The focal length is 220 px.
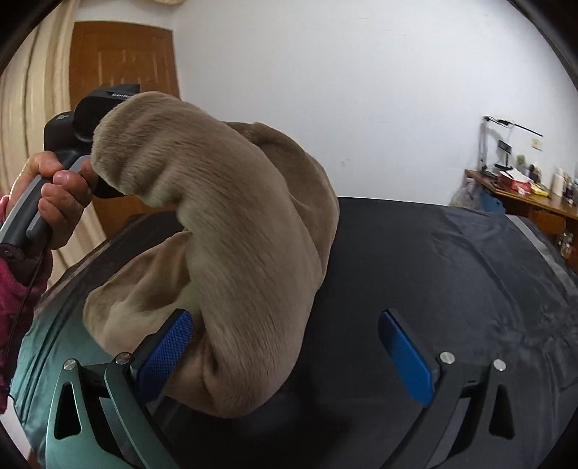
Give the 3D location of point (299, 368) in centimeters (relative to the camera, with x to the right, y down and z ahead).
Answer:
(1.2, 10.3, 16.7)

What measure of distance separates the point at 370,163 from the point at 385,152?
0.135 m

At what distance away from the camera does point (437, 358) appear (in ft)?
0.206

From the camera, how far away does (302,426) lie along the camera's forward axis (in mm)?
122

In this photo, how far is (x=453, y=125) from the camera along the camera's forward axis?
101.7 cm

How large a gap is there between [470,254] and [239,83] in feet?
5.527

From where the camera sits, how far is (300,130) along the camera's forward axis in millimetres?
1380

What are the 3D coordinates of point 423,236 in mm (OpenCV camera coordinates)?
(223, -17, 310)

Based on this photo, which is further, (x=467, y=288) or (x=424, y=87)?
(x=424, y=87)

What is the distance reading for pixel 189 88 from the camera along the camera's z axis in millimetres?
1352

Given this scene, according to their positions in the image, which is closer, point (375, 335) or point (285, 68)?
point (375, 335)

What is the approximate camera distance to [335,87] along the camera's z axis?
1152 mm

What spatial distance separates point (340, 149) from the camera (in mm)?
1383

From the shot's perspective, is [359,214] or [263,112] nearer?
[359,214]

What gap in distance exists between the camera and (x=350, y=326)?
19.8 cm

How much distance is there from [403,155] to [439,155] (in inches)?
10.99

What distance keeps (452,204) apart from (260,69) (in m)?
1.687

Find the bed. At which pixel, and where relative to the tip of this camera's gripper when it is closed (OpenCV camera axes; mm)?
(433, 260), offset (204, -17, 129)
